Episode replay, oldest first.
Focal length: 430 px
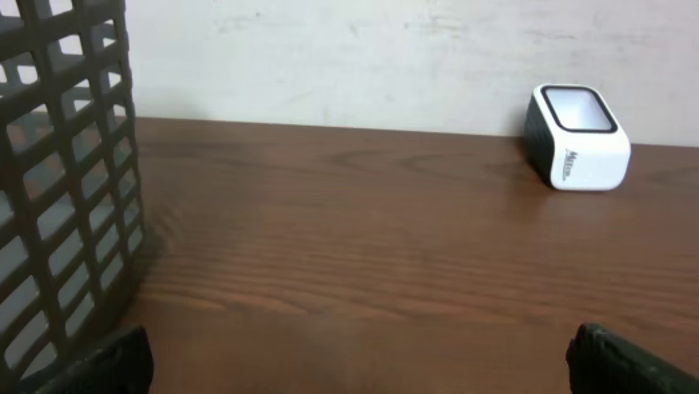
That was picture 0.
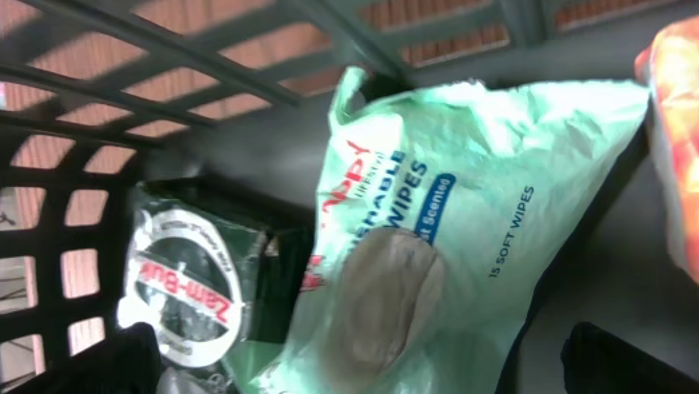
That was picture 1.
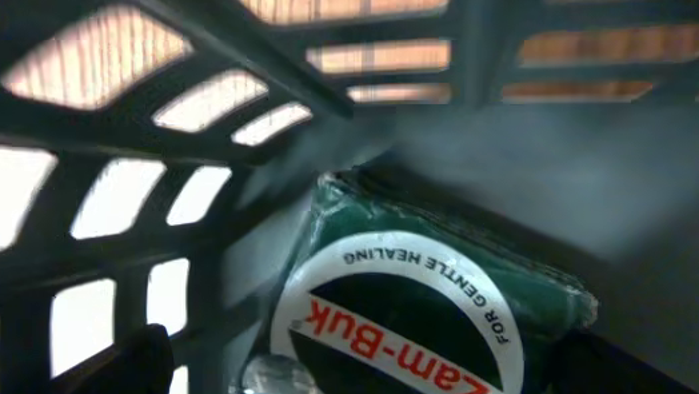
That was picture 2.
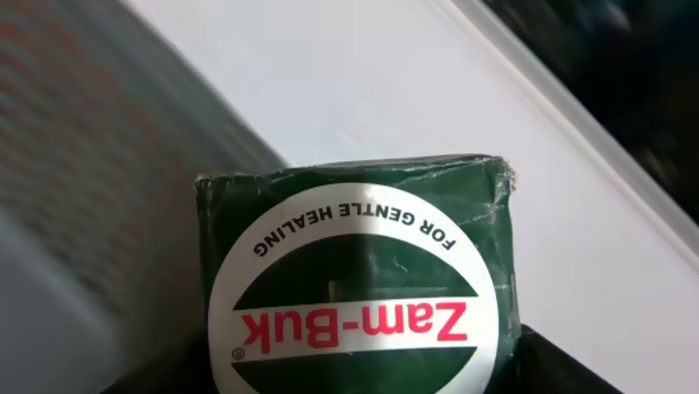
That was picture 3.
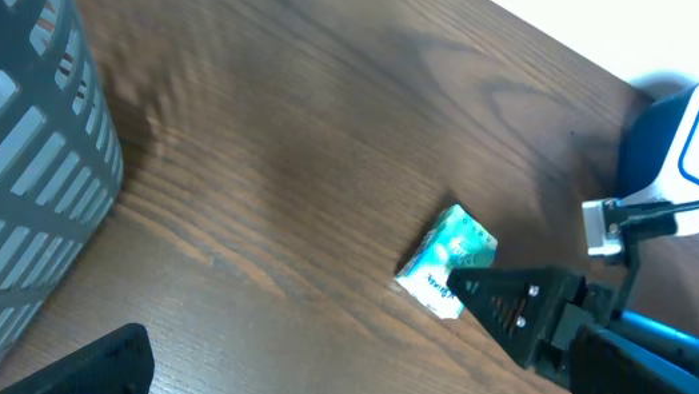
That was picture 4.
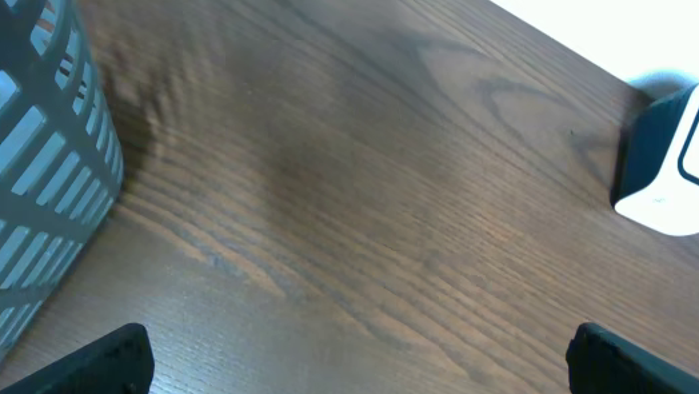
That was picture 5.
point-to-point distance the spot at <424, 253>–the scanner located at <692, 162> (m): 0.248
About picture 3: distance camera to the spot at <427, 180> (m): 0.079
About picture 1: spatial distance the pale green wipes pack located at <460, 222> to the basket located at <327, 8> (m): 0.056
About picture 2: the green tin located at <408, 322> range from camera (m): 0.095
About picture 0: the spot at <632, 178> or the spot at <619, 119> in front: spot at <632, 178>
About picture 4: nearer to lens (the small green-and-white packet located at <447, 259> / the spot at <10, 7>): spot at <10, 7>
